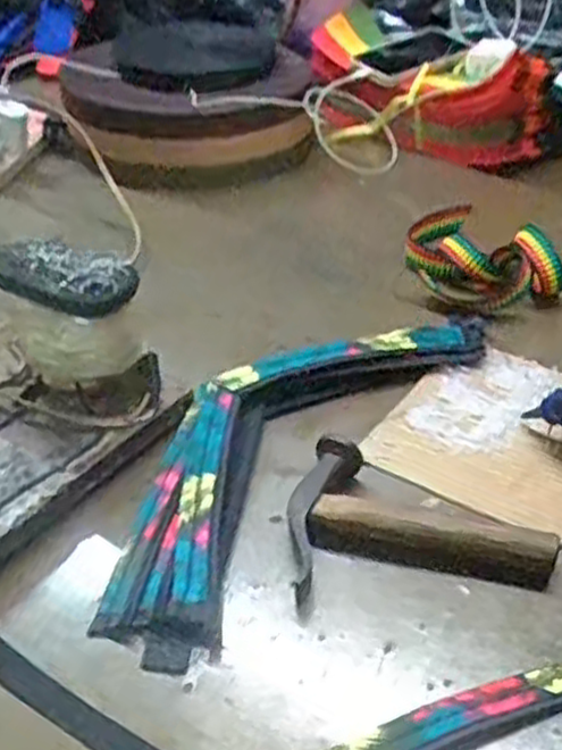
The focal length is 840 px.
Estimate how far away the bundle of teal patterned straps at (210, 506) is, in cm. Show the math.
Opposite edges: (454, 321), (145, 669)
Real size ≈ 32.9 cm
Apparent size = √((454 − 145)² + (669 − 321)²) = 465 px
Depth = focal length × real size ÷ apparent size = 840 × 32.9 ÷ 465 = 59.4 cm
